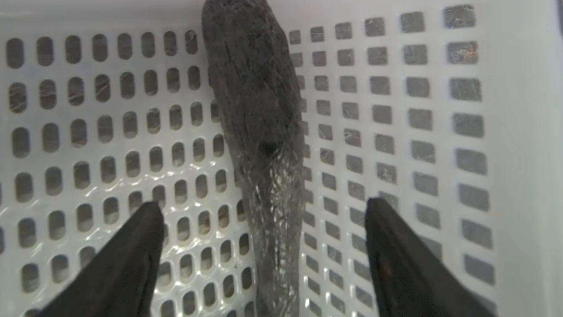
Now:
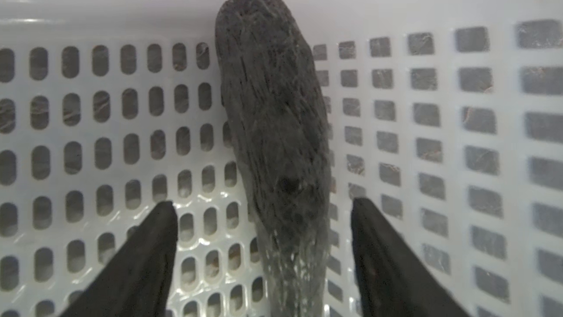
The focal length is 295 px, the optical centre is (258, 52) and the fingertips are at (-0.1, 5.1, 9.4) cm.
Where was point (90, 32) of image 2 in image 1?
[90, 23]
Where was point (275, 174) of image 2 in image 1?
[256, 139]
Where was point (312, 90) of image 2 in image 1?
[286, 68]
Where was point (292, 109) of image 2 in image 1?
[269, 84]
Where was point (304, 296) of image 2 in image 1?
[283, 241]
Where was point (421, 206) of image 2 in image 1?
[377, 161]
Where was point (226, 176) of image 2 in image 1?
[214, 148]
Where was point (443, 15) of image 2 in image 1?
[389, 2]
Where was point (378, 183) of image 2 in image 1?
[343, 146]
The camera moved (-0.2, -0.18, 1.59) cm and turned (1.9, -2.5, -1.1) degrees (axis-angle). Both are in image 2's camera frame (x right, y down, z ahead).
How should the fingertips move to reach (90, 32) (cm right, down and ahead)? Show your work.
Match in image 1: (90, 23)
Lens distortion: small
Without the rotation = (90, 23) rotated by (-1.9, 2.5, 1.1) degrees = (108, 30)
Parallax in x = 108 - 90 = 18 px
Pixels from centre = 108 - 258 = -150 px
Depth = (focal length · move right - pixels from centre · move ahead) / parallax = (295 · (-0.2) - (-150) · 1.59) / 18 = (-59 - (-238.5)) / 18 = 179.5 / 18 = 10.0 cm
Right of the camera = (x - centre x) · depth / focal length = (90 - 258) · 10.0 / 295 = -5.7 cm
Down from the camera = (y - centre y) · depth / focal length = (32 - 52) · 10.0 / 295 = -0.7 cm
Offset = (right, down, depth) - fingertips = (-5.7, -0.7, 10.0) - (-0.1, 5.1, 9.4) = (-5.6, -5.8, 0.6) cm
Would the fingertips close on that exact spot? no
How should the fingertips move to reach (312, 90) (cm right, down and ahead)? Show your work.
Match in image 1: (286, 68)
Lens distortion: small, but non-square pixels can throw off triangulation
Estimated depth ≈ 10.5 cm
Right of the camera = (x - centre x) · depth / focal length = (312 - 258) · 10.5 / 295 = 1.9 cm
Down from the camera = (y - centre y) · depth / focal length = (90 - 52) · 10.5 / 295 = 1.4 cm
Offset = (right, down, depth) - fingertips = (1.9, 1.4, 10.5) - (-0.1, 5.1, 9.4) = (2.0, -3.7, 1.1) cm
Would the fingertips close on that exact spot? no
